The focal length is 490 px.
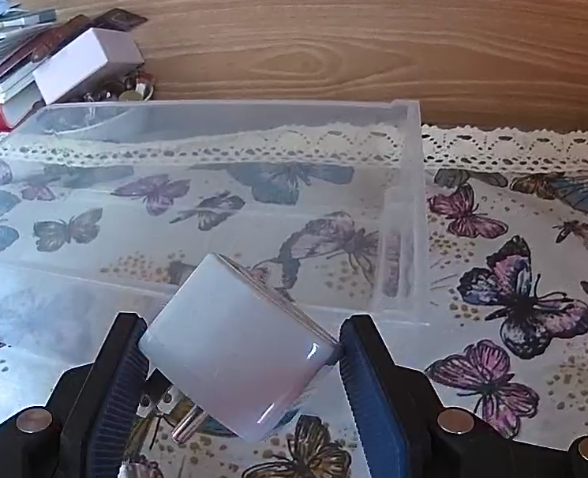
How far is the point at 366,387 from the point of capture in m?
0.09

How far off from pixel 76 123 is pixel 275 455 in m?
0.27

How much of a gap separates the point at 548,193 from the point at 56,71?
1.285 ft

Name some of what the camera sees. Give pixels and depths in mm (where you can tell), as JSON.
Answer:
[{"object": "clear plastic box", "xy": [175, 192]}, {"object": "white plug adapter", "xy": [238, 358], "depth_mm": 100}]

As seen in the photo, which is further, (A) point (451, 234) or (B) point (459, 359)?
(A) point (451, 234)

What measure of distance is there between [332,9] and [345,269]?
226 mm

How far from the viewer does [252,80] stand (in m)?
0.42

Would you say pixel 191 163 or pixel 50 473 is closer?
pixel 50 473

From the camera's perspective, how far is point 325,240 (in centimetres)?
29.1

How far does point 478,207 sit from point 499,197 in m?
0.02

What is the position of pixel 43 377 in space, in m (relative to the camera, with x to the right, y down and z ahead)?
(-0.123, 0.071, 0.214)

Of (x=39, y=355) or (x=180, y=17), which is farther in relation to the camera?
(x=180, y=17)

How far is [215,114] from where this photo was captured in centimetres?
30.6

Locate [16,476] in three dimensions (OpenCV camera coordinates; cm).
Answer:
(-4.0, 3.6, 5.7)

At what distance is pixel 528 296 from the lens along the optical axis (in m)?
0.24

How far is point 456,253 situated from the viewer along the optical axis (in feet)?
0.89

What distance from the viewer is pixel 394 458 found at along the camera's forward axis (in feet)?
0.24

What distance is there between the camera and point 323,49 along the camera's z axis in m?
0.39
